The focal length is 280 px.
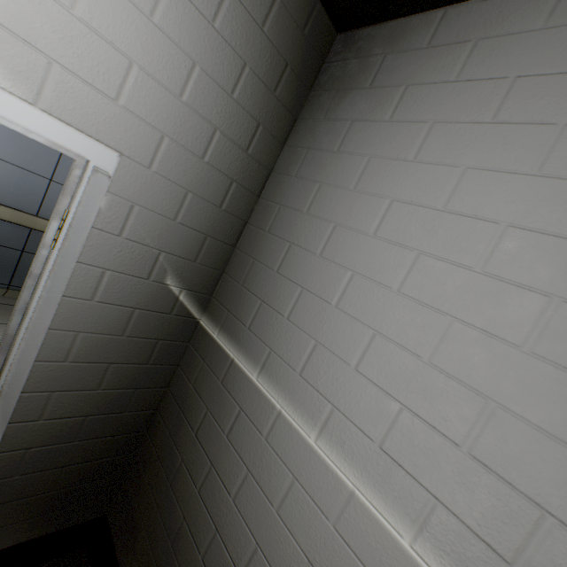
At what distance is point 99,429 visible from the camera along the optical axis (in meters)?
1.63

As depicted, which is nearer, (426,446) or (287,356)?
(426,446)

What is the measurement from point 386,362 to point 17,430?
1719 millimetres

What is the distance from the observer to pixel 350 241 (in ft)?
4.03

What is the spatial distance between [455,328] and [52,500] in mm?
2282

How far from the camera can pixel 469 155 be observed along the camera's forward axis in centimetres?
100

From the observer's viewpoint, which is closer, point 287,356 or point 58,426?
point 287,356

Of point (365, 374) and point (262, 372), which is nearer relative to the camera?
point (365, 374)

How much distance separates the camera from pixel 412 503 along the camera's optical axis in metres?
0.87

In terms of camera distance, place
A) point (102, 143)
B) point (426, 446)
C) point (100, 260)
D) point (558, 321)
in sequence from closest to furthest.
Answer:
1. point (558, 321)
2. point (426, 446)
3. point (102, 143)
4. point (100, 260)

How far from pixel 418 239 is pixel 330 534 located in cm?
109

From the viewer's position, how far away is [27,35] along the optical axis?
903 mm

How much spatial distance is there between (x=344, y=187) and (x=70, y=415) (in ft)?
5.94

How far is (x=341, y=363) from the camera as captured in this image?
3.67 feet

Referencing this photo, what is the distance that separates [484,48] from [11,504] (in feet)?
9.82

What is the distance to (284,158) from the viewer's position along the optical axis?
1.64 metres

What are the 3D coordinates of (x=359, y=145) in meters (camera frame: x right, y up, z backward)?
(0.35, 0.64, -1.32)

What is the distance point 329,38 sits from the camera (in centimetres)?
158

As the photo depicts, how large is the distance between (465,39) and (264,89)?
2.90 ft

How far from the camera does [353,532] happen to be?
948mm

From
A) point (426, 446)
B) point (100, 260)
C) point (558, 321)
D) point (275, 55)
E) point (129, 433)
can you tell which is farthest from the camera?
point (129, 433)

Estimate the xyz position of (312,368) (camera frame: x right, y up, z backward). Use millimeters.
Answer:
(121, -360, -1195)

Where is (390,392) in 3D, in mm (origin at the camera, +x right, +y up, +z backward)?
(369, -376, -981)
